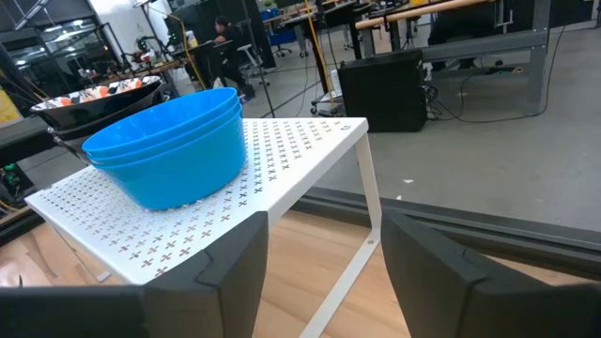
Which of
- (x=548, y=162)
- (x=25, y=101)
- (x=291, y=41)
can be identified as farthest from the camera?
(x=291, y=41)

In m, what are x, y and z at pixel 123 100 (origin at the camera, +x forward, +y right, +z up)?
(0.282, -0.163, 0.065)

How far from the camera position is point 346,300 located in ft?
0.949

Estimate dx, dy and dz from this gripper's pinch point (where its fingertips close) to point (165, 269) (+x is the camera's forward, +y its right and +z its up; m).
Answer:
(0.059, -0.084, -0.037)

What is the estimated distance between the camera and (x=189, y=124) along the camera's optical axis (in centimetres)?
19.2

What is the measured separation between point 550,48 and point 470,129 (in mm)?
2190

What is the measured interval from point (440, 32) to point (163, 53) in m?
4.038

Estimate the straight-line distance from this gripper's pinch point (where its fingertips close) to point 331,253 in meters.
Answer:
0.259

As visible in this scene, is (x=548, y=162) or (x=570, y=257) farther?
(x=548, y=162)

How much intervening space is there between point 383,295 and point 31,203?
0.380 metres

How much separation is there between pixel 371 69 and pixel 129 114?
237.7cm

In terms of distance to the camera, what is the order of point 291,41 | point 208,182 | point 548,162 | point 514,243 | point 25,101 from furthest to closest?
point 291,41
point 548,162
point 25,101
point 514,243
point 208,182

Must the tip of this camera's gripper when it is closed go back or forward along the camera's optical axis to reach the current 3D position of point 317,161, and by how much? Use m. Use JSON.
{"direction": "forward", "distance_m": 0.125}

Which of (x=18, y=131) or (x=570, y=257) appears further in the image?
(x=18, y=131)

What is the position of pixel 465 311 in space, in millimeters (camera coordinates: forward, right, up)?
(62, 34, -29)

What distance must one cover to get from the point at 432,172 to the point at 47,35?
5.889 metres

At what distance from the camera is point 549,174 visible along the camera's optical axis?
1690mm

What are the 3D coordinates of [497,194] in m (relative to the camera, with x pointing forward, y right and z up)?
(1.666, 1.097, -0.133)

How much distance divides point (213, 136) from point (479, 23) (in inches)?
114.63

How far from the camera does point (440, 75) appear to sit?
2.694m

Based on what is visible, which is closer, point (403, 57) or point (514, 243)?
point (514, 243)

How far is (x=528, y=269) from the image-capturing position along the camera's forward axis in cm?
26.3

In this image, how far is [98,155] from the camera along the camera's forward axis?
0.195 metres

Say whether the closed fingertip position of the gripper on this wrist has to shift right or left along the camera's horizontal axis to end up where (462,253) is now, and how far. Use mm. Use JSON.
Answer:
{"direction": "right", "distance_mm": 28}

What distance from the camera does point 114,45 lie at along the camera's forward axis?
4909mm

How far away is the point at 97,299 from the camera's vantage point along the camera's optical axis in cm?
3.5

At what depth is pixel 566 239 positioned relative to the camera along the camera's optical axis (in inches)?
10.47
